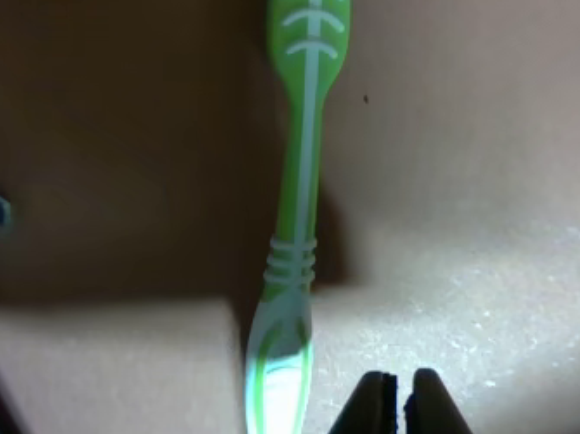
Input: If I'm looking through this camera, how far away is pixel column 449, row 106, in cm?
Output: Roughly 10.9 cm.
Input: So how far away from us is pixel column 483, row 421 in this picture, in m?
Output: Roughly 0.127 m.
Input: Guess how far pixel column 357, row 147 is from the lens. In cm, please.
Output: Roughly 11.1 cm.
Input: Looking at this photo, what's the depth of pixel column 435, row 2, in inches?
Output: Roughly 4.1 in.
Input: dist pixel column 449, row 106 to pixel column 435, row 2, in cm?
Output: Roughly 2.0 cm.
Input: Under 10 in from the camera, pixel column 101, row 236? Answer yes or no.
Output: Yes.
